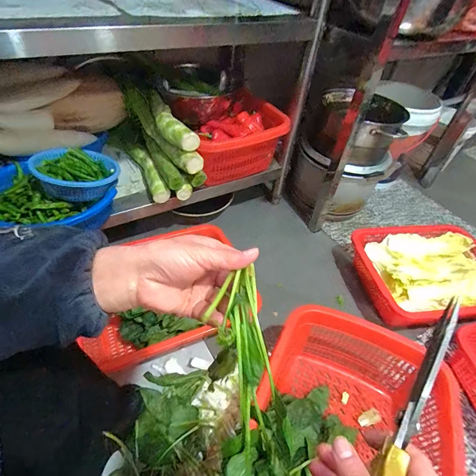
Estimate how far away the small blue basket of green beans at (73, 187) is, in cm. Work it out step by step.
Edges: (27, 166), (120, 173)
Actual size ≈ 23.4 cm
Apparent size = √((120 − 27)² + (173 − 166)²) = 93 px
Focal length ≈ 310 px
Depth = focal length × actual size / apparent size = 310 × 23.4 / 93 = 78.0 cm
